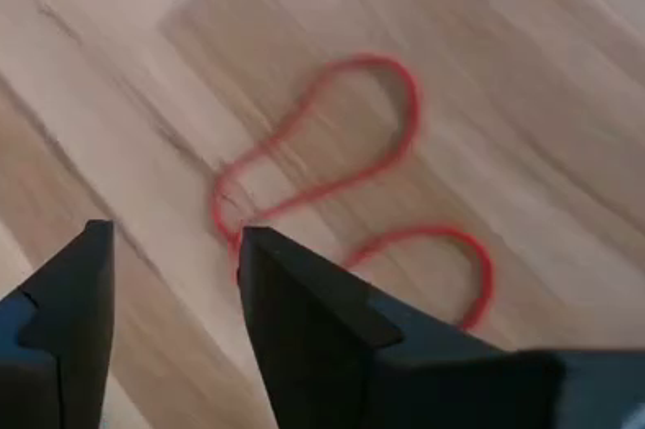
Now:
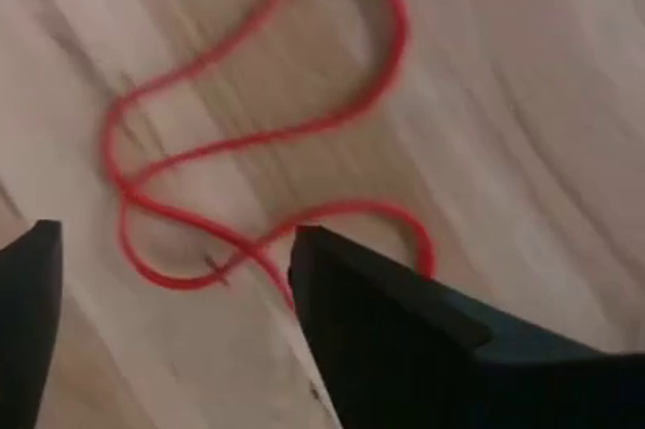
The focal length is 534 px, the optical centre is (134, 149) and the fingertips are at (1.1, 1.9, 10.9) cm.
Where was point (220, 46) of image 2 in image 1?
[283, 127]
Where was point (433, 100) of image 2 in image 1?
[453, 140]
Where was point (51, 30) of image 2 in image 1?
[166, 137]
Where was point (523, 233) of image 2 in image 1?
[565, 236]
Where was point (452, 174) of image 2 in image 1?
[488, 195]
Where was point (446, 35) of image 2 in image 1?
[451, 90]
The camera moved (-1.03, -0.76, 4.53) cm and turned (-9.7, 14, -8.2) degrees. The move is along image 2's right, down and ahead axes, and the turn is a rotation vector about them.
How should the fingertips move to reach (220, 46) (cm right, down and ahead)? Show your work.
Match in image 1: (283, 127)
Lens distortion: small
Corrected for the turn = (283, 127) rotated by (9.7, -14, 8.2) degrees = (158, 49)
Shift in x = 158 - 220 = -62 px
Pixels from centre = 158 - 134 = 24 px
Depth = (focal length × move right - pixels from centre × move ahead) / shift = (534 × (-1.03) - 24 × 4.53) / (-62) = (-550.02 - 108.72) / (-62) = -658.74 / (-62) = 10.6 cm
Right of the camera = (x - centre x) × depth / focal length = (220 - 134) × 10.6 / 534 = 1.7 cm
Down from the camera = (y - centre y) × depth / focal length = (46 - 149) × 10.6 / 534 = -2.0 cm
Offset = (right, down, depth) - fingertips = (1.7, -2.0, 10.6) - (1.1, 1.9, 10.9) = (0.6, -3.9, -0.3) cm
Would closing now pinch that exact spot? no
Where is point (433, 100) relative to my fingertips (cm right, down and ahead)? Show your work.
Match in image 1: (453, 140)
Lens distortion: small
Corrected for the turn = (453, 140) rotated by (9.7, -14, 8.2) degrees = (302, 87)
Shift in x = 302 - 433 = -131 px
Pixels from centre = 302 - 134 = 168 px
Depth = (focal length × move right - pixels from centre × move ahead) / shift = (534 × (-1.03) - 168 × 4.53) / (-131) = (-550.02 - 761.04) / (-131) = -1311.06 / (-131) = 10.0 cm
Right of the camera = (x - centre x) × depth / focal length = (433 - 134) × 10.0 / 534 = 5.6 cm
Down from the camera = (y - centre y) × depth / focal length = (100 - 149) × 10.0 / 534 = -0.9 cm
Offset = (right, down, depth) - fingertips = (5.6, -0.9, 10.0) - (1.1, 1.9, 10.9) = (4.5, -2.8, -0.9) cm
Would closing now pinch that exact spot? no
